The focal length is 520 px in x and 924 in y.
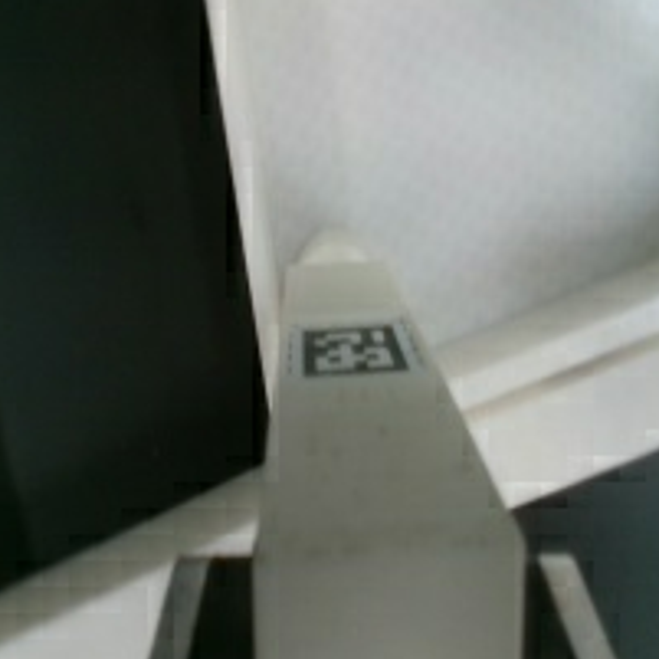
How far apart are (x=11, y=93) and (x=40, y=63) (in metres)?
0.01

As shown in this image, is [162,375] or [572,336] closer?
[572,336]

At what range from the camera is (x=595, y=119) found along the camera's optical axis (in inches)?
7.44

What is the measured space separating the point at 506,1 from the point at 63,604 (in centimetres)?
19.7

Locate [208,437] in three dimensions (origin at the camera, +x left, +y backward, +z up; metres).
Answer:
(0.047, -0.204, -0.024)

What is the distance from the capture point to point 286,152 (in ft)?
0.62

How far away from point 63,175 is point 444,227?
0.14m

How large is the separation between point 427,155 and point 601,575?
12.2cm

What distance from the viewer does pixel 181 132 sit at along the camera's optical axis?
18.9cm

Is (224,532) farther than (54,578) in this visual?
No

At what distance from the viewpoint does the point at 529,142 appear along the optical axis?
19.0cm

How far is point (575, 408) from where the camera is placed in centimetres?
17.5

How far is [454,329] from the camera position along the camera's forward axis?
19.8 centimetres

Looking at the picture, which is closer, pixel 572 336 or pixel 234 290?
pixel 572 336

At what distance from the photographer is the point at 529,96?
0.19 metres

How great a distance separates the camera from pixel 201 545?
0.18 meters

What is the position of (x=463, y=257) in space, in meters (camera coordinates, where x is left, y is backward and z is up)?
(-0.051, -0.195, 0.015)

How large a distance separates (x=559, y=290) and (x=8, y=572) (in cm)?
22.4

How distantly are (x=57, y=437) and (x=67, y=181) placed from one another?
5.6 cm

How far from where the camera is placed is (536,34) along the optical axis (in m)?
0.18

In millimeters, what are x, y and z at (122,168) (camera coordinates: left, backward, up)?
(75, -190, 33)
